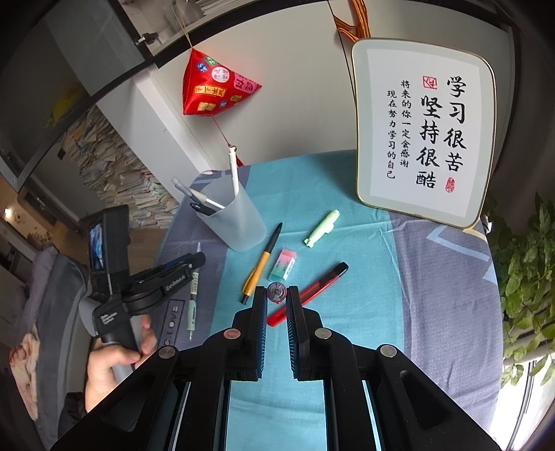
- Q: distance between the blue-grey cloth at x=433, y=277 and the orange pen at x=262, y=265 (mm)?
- roughly 231 millimetres
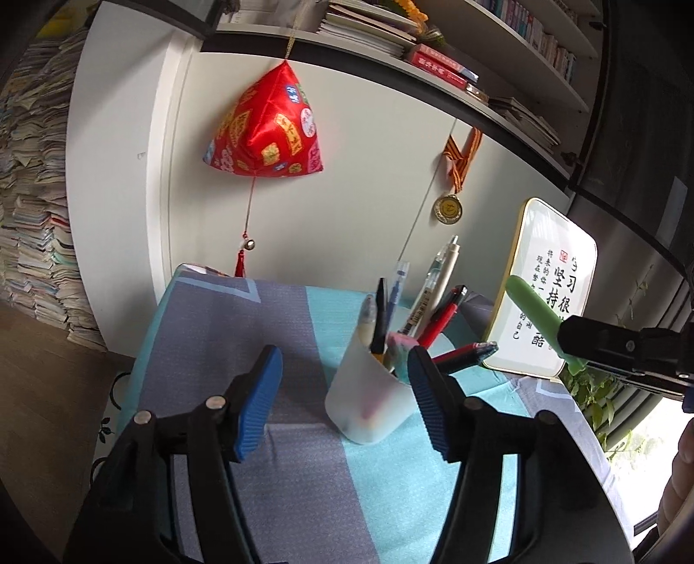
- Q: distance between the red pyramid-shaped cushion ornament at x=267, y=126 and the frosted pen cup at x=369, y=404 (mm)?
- roughly 306 millimetres
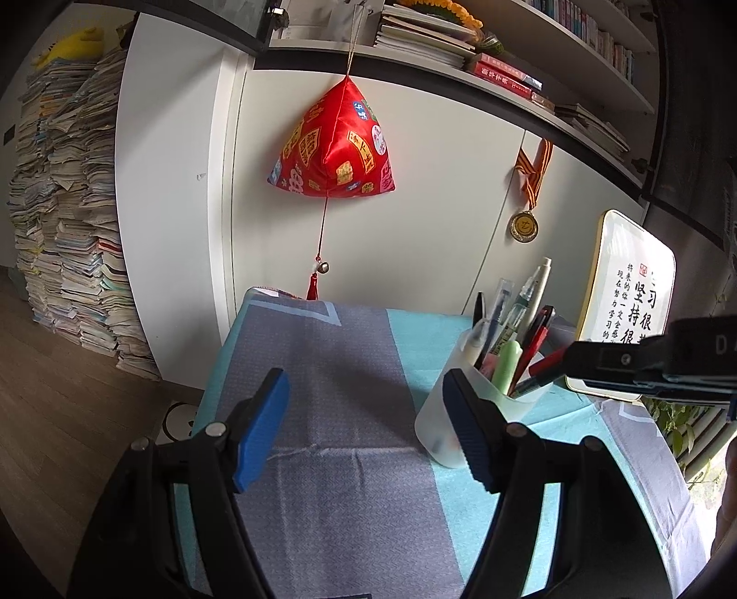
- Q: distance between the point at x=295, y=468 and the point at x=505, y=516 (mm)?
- roughly 166 millimetres
